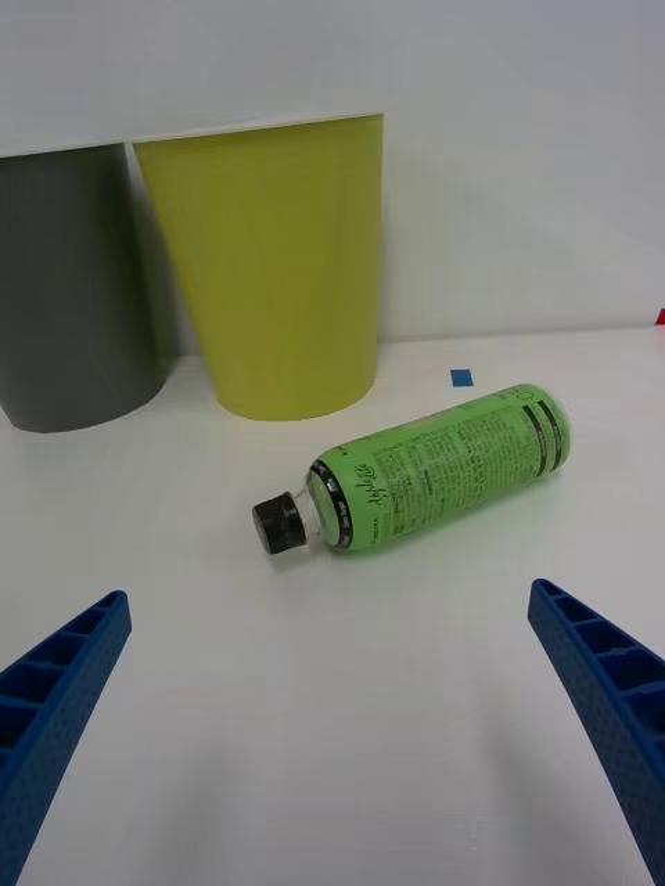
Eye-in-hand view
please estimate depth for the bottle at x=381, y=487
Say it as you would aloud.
Thirty centimetres
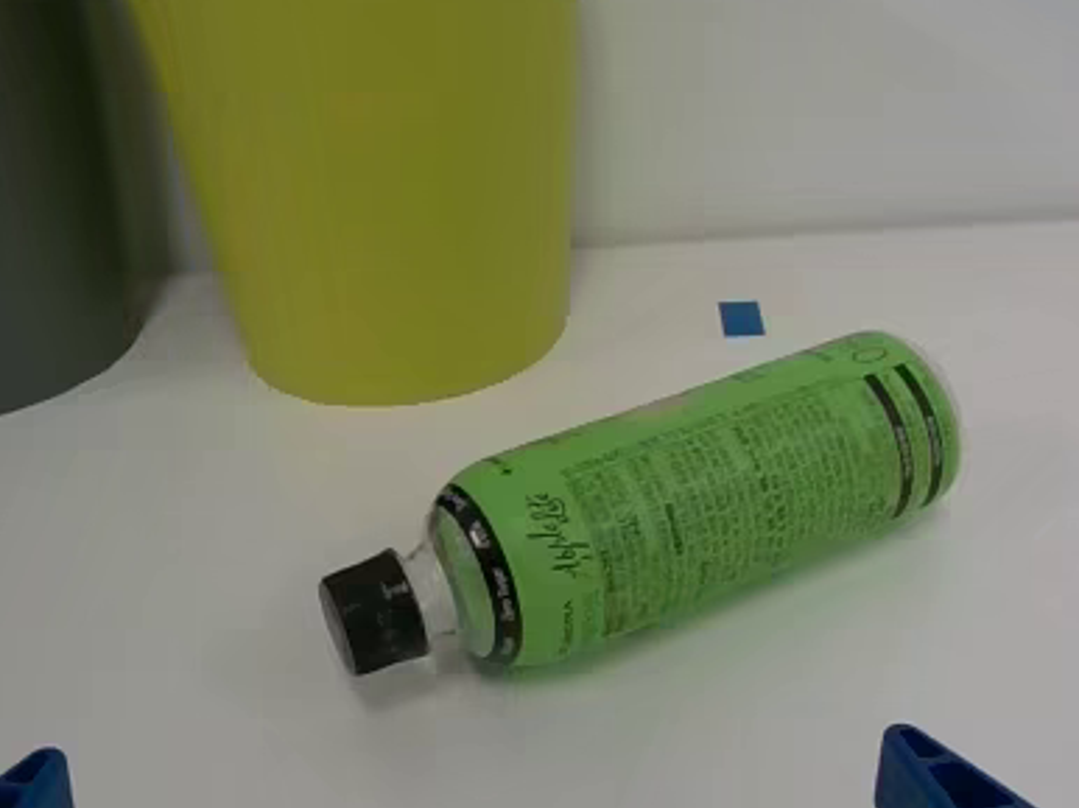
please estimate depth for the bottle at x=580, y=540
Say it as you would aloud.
Thirty centimetres
